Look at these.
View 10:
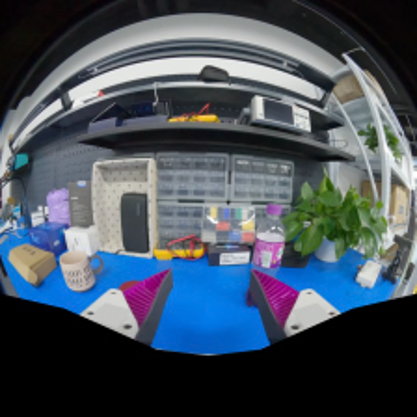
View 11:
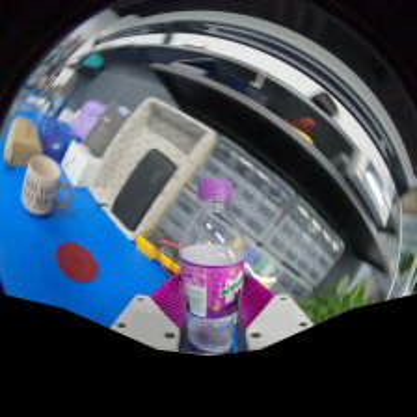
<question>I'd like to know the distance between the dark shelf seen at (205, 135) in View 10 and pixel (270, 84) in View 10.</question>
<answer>59.1 cm</answer>
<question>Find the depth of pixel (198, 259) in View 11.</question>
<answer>10.7 cm</answer>
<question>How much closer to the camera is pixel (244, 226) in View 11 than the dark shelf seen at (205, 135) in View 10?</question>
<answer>9.0 cm</answer>
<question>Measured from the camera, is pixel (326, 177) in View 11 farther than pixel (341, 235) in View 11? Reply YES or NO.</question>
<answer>NO</answer>
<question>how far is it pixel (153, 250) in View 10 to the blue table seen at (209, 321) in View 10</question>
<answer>33.9 cm</answer>
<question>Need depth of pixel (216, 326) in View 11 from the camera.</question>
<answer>11.1 cm</answer>
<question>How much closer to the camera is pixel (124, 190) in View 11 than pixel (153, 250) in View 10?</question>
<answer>14.4 cm</answer>
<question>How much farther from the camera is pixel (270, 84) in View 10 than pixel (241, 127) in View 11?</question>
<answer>21.3 cm</answer>
